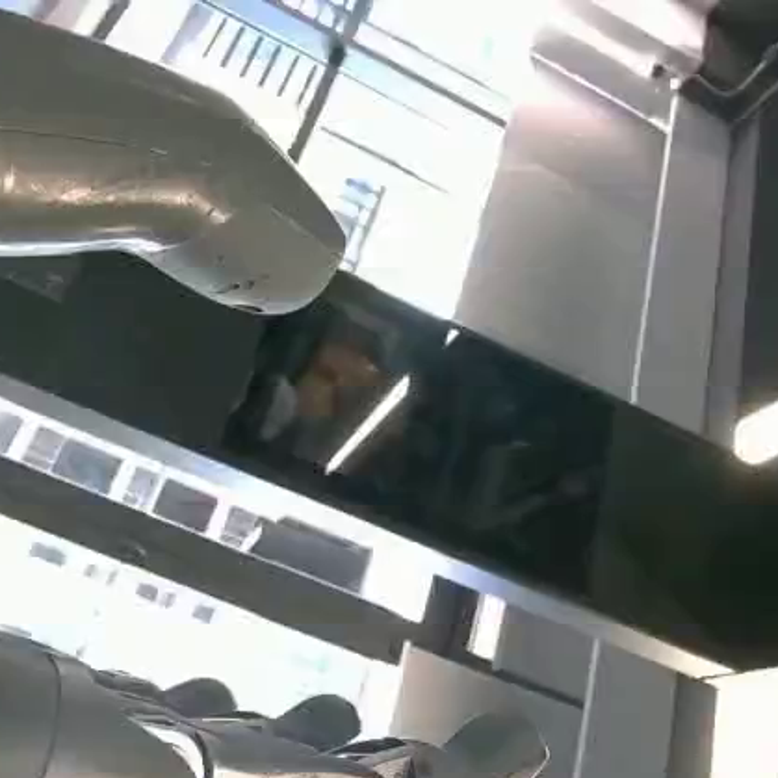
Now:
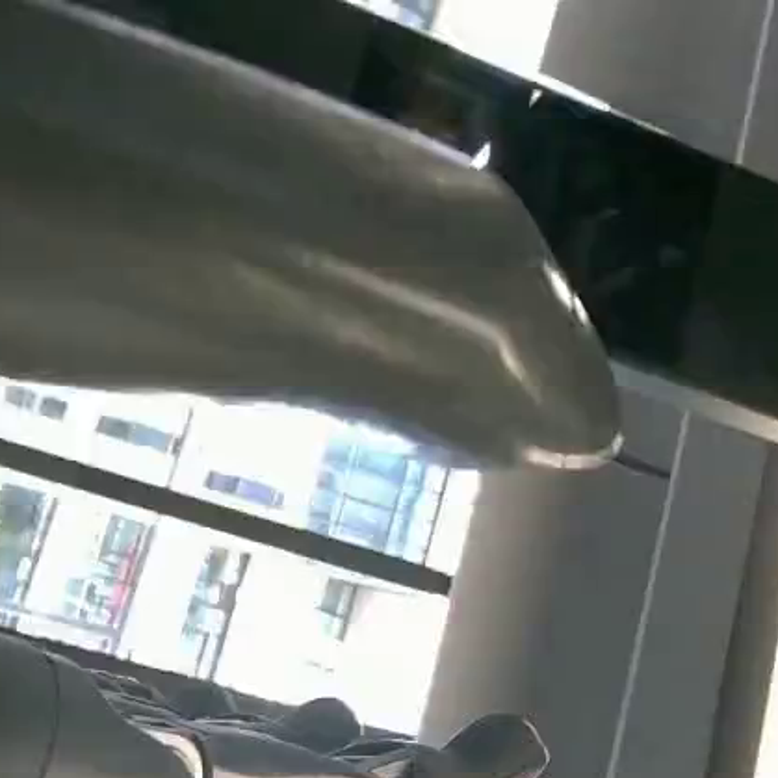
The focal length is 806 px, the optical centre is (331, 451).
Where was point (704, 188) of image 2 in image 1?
[600, 427]
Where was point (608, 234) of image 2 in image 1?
[516, 465]
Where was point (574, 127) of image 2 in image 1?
[484, 362]
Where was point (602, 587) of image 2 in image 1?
out of view
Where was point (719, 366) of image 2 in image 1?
[626, 597]
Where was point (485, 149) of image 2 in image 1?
[404, 381]
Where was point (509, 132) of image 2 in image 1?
[425, 369]
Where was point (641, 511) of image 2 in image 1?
[556, 741]
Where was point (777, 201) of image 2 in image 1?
[669, 442]
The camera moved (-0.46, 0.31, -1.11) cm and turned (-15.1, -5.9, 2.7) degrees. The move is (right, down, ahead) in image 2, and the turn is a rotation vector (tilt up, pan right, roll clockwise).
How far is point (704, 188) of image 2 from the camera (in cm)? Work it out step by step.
In image 1: (600, 427)
Lens distortion: small
Corrected for the turn = (600, 427) rotated by (15.1, 5.9, -2.7) degrees = (705, 185)
Shift in y = 185 - 188 = -3 px, too small to triangulate
Depth by eye ≈ 48.2 cm
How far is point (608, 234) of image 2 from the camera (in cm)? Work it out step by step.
In image 1: (516, 465)
Lens distortion: small
Corrected for the turn = (516, 465) rotated by (15.1, 5.9, -2.7) degrees = (609, 234)
Shift in x = 609 - 608 = 1 px, too small to triangulate
Depth by eye ≈ 46.7 cm
